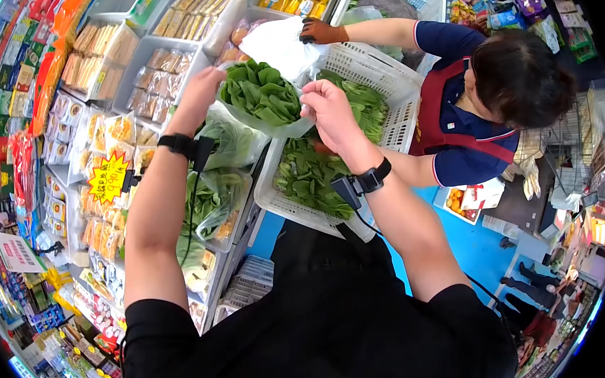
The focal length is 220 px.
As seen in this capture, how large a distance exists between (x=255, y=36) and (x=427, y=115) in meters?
0.618

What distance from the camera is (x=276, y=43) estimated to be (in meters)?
0.603

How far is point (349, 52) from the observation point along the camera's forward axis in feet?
2.084

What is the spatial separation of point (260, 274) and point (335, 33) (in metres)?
1.455

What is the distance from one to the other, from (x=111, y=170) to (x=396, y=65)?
2.925ft

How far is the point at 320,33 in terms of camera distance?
531 millimetres

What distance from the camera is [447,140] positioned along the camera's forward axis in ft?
1.669

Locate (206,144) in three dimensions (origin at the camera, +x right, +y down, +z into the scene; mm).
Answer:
(-184, -84, 391)

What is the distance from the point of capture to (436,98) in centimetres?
51.2

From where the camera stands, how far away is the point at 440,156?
1.668 feet

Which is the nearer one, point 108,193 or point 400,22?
point 108,193

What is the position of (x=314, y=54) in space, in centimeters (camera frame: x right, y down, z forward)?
(4.3, -42.7, 60.6)

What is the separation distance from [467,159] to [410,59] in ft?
1.831

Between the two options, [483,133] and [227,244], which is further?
[227,244]

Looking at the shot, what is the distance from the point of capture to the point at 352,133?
0.342 metres

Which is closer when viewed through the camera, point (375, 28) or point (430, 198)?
point (375, 28)

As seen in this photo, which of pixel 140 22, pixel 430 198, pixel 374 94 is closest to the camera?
pixel 140 22

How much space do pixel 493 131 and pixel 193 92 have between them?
65.6 cm

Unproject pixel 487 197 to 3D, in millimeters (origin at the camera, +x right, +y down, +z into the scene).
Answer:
(1614, 111, 1401)

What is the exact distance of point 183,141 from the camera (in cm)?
34.6

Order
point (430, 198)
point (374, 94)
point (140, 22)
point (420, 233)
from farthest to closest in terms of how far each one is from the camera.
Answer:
point (430, 198) > point (374, 94) > point (140, 22) > point (420, 233)

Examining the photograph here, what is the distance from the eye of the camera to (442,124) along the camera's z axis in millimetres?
512

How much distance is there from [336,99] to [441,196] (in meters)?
1.663
